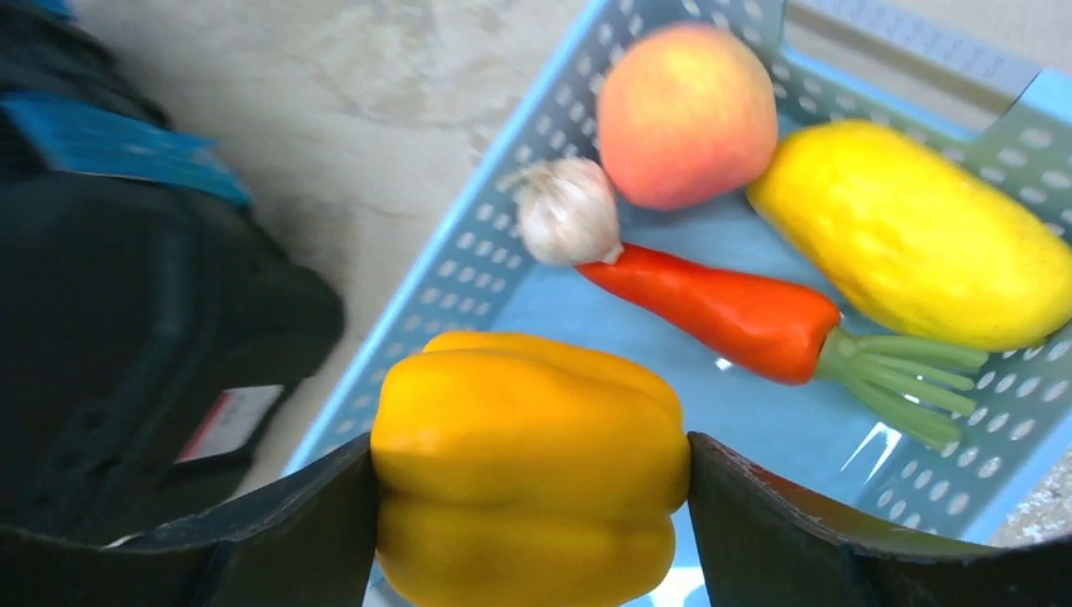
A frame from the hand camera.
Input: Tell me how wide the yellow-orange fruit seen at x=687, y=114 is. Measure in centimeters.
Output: 6.8 cm
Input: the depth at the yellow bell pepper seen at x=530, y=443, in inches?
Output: 4.8 in
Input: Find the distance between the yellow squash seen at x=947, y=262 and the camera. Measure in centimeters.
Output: 18.6 cm
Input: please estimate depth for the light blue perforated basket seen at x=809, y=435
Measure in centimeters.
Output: 24.5 cm
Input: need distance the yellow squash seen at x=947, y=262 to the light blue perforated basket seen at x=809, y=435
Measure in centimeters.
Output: 9.6 cm
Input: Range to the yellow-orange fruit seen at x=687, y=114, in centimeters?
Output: 20.0 cm
